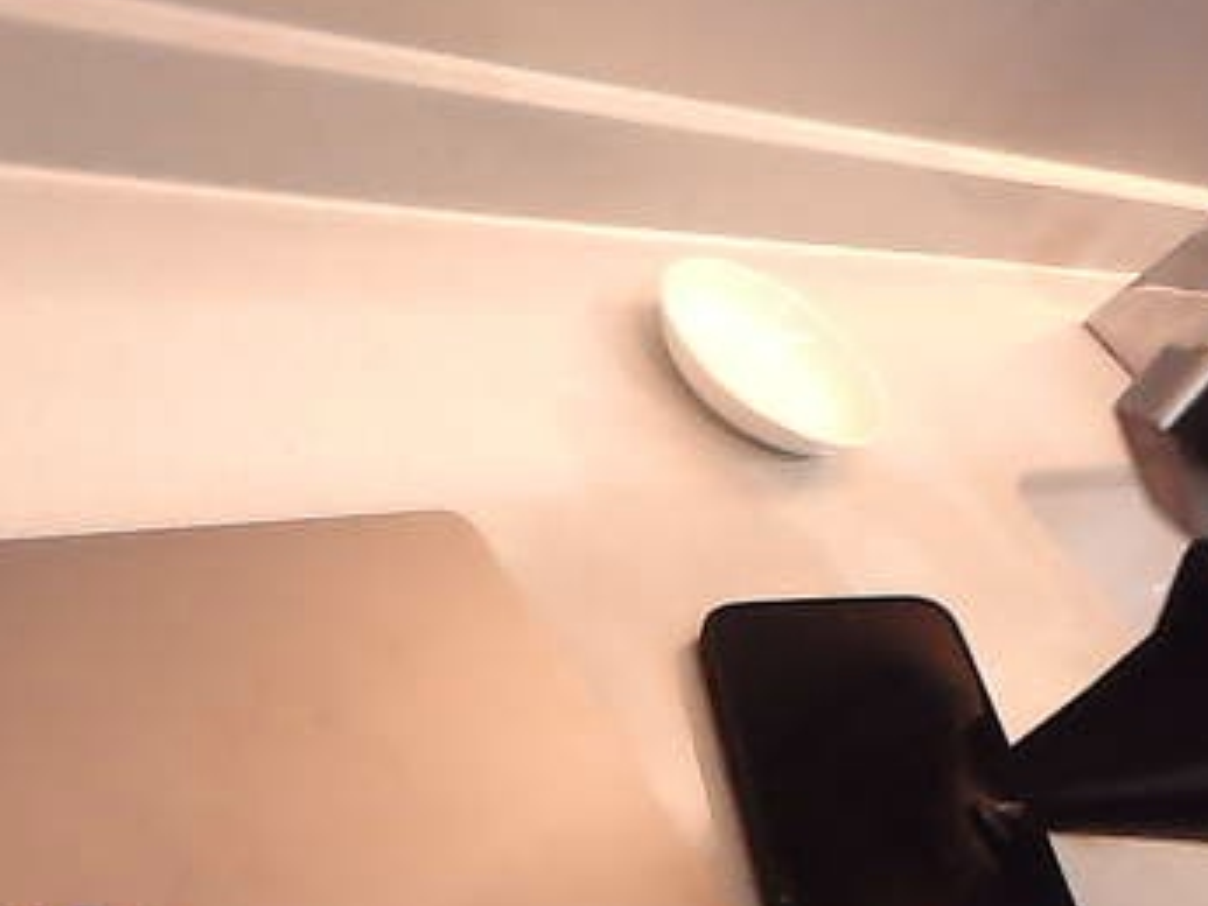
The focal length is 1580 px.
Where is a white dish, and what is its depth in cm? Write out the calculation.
Pixel: (772, 365)
Edges: (672, 265), (850, 443)
Apparent span = √((850 − 672)² + (443 − 265)²) = 252 px
True span ≈ 9.7 cm
Depth = focal length × true span / apparent span = 1580 × 9.7 / 252 = 60.8 cm
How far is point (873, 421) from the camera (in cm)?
60.8
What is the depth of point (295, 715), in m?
0.361
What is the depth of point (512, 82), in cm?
56.6
